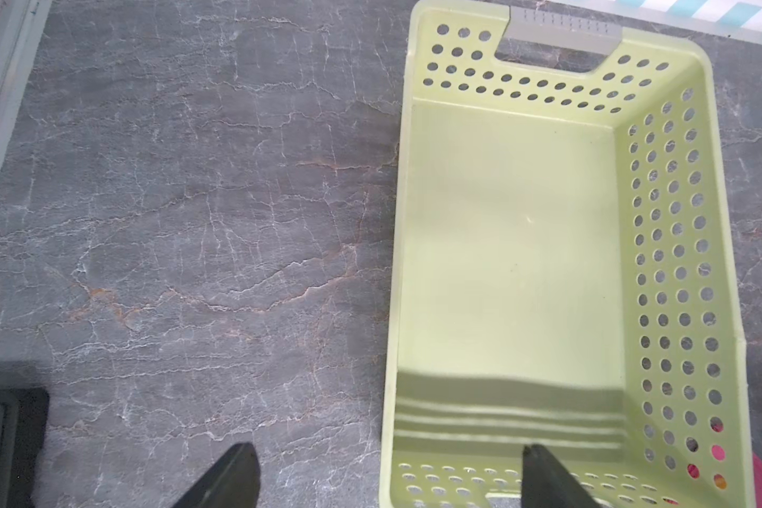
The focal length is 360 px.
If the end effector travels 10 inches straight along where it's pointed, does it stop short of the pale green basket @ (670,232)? no
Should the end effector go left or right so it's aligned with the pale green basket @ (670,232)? right
